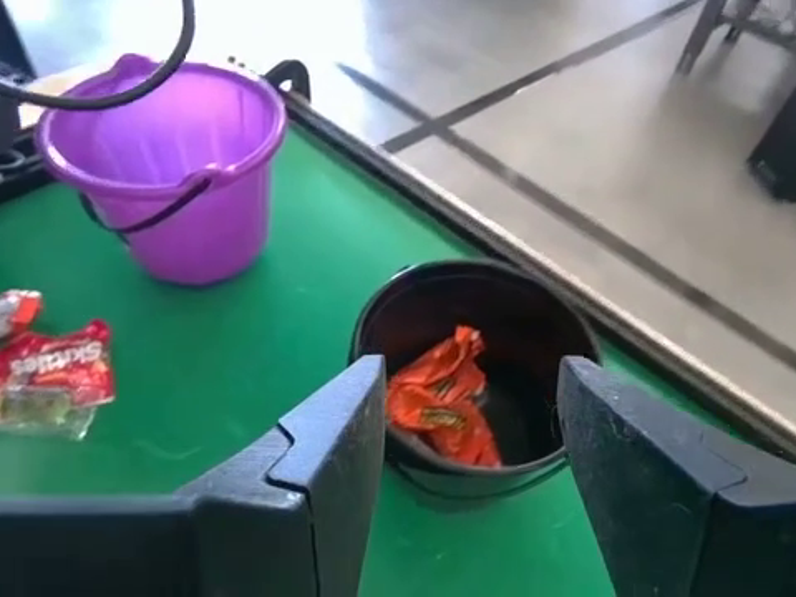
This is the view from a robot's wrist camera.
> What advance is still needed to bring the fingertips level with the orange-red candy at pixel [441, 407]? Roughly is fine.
22 centimeters
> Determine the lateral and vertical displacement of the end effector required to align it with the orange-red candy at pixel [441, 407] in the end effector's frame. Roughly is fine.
1 centimeter to the left, then 15 centimeters down
